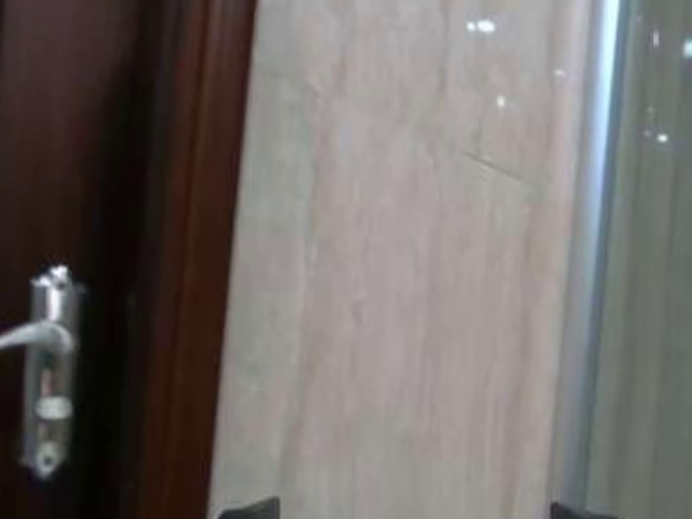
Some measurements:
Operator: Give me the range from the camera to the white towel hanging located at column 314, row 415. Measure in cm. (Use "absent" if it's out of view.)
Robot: absent
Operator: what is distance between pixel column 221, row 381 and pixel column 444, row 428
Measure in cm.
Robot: 28.4 cm.
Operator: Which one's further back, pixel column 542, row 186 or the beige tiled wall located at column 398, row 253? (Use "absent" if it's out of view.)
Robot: Pixel column 542, row 186.
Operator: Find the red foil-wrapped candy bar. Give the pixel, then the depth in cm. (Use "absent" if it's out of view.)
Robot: absent
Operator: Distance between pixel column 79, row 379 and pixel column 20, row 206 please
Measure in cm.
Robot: 13.0 cm.
